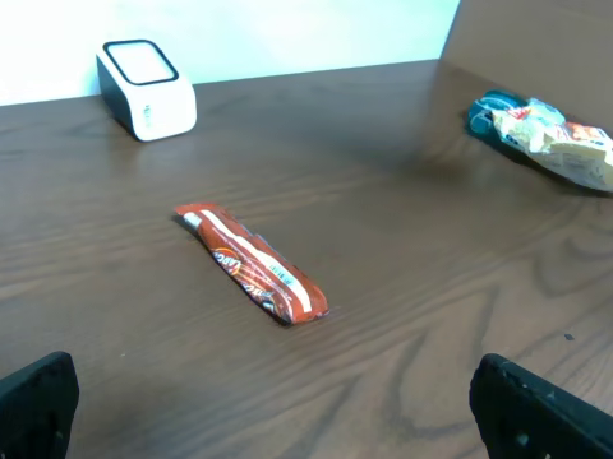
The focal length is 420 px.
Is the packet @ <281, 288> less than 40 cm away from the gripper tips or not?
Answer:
yes
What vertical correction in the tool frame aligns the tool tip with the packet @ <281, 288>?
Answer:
down by 11.3 cm
